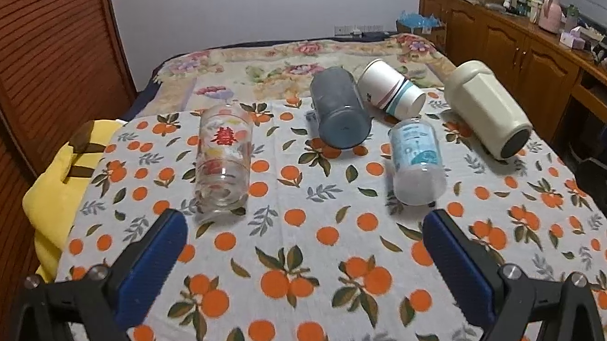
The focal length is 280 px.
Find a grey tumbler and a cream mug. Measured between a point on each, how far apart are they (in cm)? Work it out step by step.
Grey tumbler: pixel (340, 114), depth: about 31.8 cm
Cream mug: pixel (487, 109), depth: about 31.4 cm
Gap across the image: about 20.0 cm
Depth gap = 31.8 - 31.4 = 0.4 cm
Straight-line distance = sqrt(gap across the image^2 + depth gap^2) = sqrt(20.0^2 + 0.4^2) = 20.0 cm
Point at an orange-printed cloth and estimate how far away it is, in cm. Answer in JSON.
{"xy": [309, 266], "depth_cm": 22.5}
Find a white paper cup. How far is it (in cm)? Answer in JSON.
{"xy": [391, 96], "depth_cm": 37.1}
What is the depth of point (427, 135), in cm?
27.9
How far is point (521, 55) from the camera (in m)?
1.191
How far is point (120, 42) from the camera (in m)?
1.033
